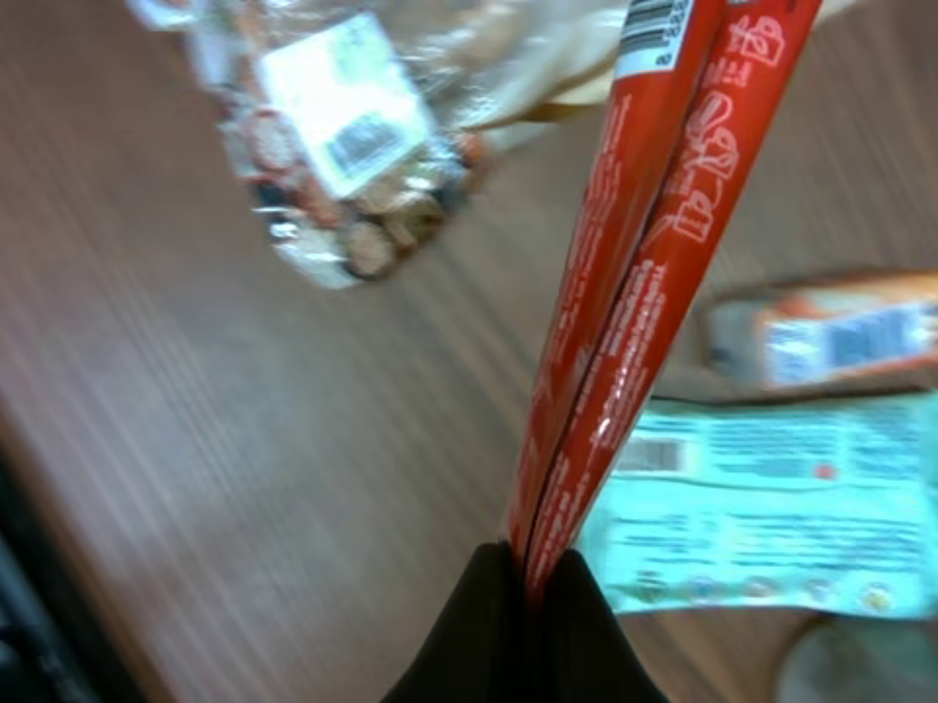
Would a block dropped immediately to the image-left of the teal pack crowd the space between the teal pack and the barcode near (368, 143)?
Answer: yes
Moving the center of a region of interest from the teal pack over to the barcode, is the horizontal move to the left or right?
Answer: left
